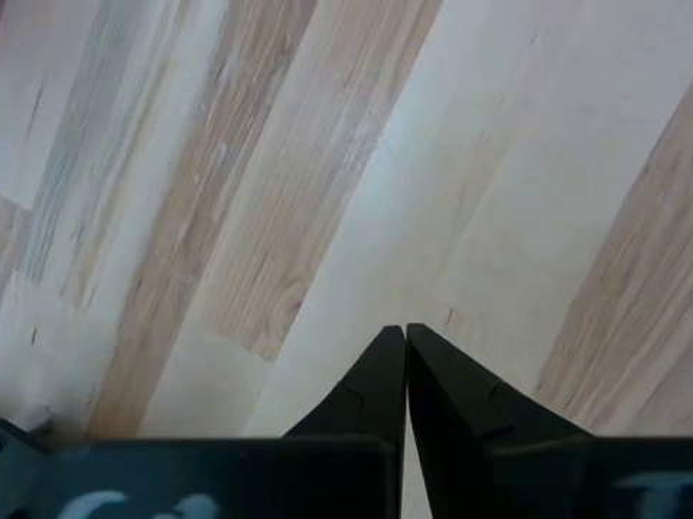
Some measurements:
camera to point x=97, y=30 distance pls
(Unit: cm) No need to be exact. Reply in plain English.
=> The camera sees point x=97, y=30 at a depth of 20 cm.
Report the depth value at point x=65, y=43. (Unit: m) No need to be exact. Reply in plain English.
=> Point x=65, y=43 sits 0.20 m from the camera.
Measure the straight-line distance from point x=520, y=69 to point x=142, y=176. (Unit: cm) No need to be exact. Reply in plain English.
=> The straight-line distance between point x=520, y=69 and point x=142, y=176 is 16 cm.
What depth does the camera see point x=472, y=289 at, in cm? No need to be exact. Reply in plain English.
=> Point x=472, y=289 is at a depth of 17 cm.
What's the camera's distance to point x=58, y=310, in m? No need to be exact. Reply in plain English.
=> The estimated depth of point x=58, y=310 from the camera is 0.22 m.
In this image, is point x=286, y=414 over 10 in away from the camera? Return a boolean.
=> False
